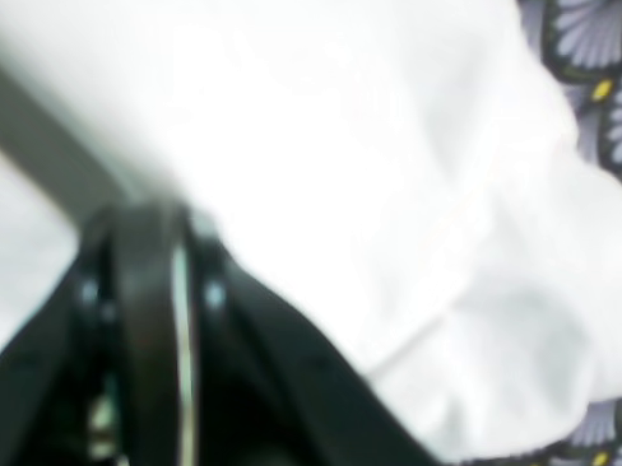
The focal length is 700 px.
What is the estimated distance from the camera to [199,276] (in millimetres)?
95

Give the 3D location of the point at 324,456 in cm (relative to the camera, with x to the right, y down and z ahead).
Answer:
(0.1, 2.2, 6.8)

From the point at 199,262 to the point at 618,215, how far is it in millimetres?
107

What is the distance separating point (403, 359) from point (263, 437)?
6.9cm

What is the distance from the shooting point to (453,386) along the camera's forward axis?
0.150 m

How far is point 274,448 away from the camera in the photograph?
79 mm

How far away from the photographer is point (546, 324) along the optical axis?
153mm

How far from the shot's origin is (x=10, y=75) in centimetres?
10.9

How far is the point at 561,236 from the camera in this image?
159 millimetres

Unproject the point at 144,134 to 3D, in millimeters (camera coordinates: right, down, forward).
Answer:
(-28, -17, 118)

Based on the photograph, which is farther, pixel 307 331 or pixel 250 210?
pixel 250 210

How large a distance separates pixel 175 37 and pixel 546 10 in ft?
0.359

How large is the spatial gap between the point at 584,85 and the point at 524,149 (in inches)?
2.21

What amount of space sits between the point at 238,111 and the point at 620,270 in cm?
8.9

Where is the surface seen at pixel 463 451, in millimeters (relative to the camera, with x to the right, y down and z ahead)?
(31, 46, 151)

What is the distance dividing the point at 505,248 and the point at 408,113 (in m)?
0.035

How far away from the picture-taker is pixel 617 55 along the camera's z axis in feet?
0.677

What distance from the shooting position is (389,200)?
5.61 inches

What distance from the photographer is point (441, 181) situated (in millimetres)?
147
